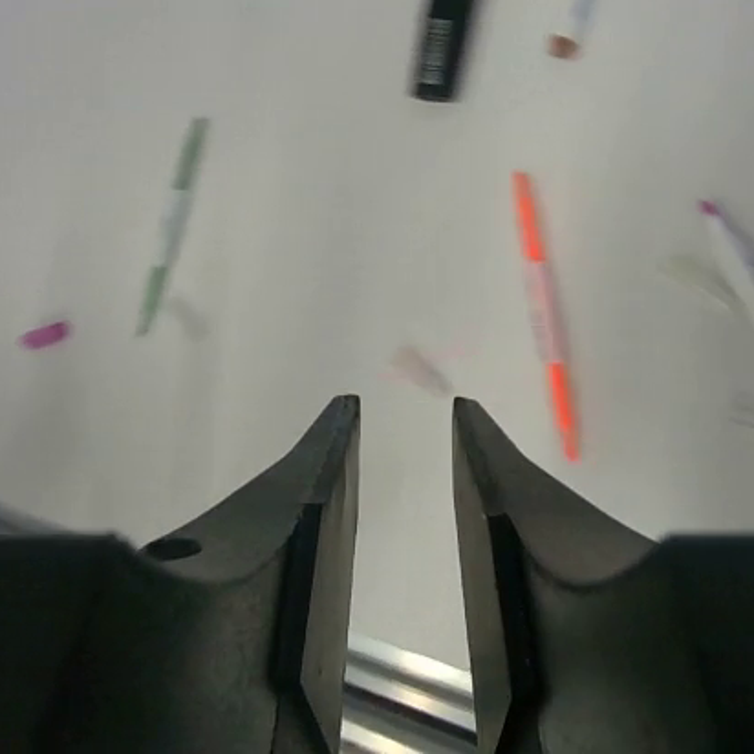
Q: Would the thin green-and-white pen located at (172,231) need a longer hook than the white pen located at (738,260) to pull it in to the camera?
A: yes
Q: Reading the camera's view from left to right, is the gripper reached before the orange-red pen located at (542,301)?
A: yes
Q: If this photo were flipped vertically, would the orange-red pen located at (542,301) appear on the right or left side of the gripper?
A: right
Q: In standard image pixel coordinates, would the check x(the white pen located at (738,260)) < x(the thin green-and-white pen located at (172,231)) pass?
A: no
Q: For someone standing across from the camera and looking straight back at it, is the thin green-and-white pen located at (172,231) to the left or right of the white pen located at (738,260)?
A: right
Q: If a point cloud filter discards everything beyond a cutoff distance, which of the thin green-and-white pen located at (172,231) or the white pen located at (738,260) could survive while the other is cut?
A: the white pen
